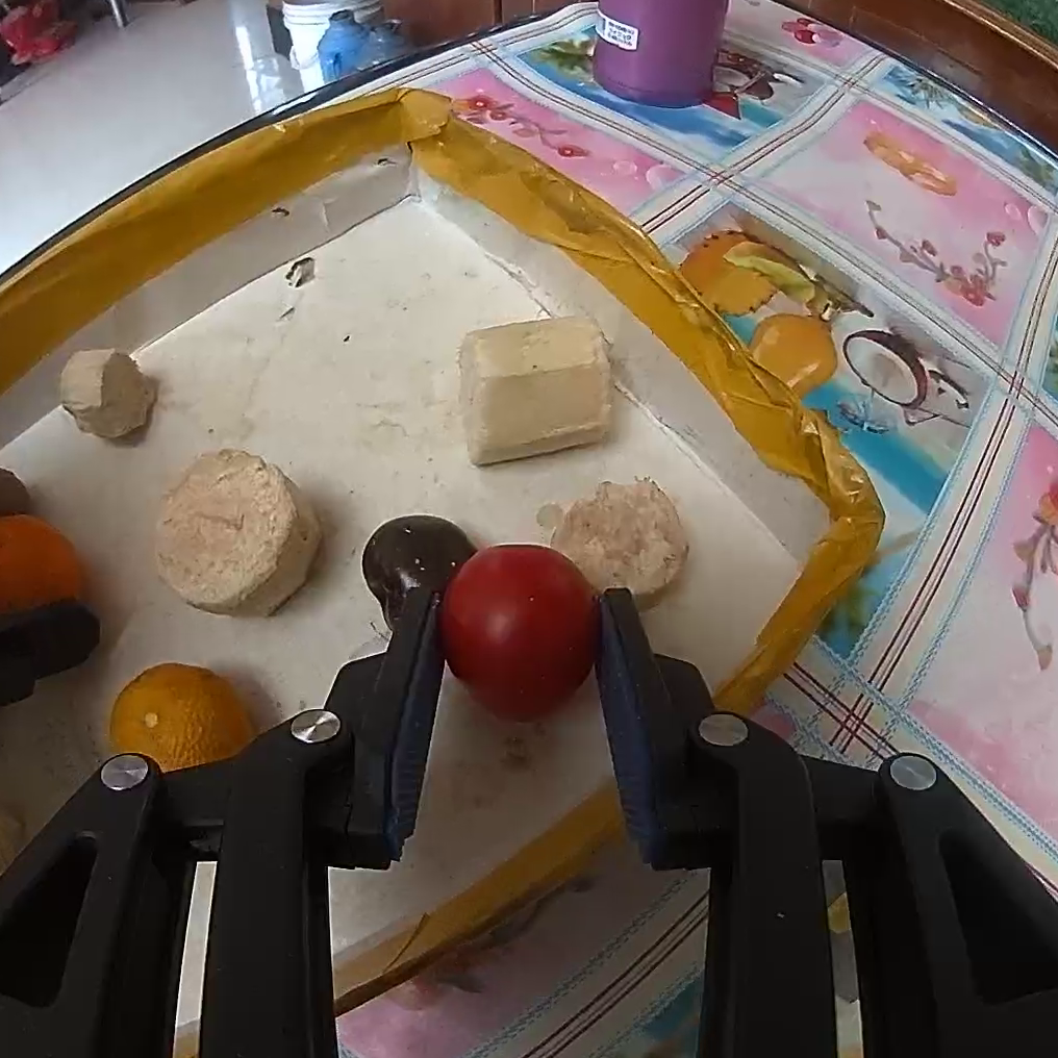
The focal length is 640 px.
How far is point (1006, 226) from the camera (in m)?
0.23
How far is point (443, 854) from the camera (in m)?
0.11
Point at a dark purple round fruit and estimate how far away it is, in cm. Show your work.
Location: (409, 552)
Edges: (370, 589), (453, 524)
Apparent size = sqrt((453 - 370)**2 + (589 - 524)**2) = 105 px
Physical size ~ 2.3 cm
Depth = focal length * physical size / apparent size = 640 * 2.3 / 105 = 14.0 cm
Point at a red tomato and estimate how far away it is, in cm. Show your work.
Location: (519, 612)
Edges: (464, 563), (576, 689)
Apparent size = sqrt((576 - 464)**2 + (689 - 563)**2) = 169 px
Physical size ~ 3.0 cm
Depth = focal length * physical size / apparent size = 640 * 3.0 / 169 = 11.4 cm
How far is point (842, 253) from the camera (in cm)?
21.5
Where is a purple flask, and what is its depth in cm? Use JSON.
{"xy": [658, 34], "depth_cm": 24.1}
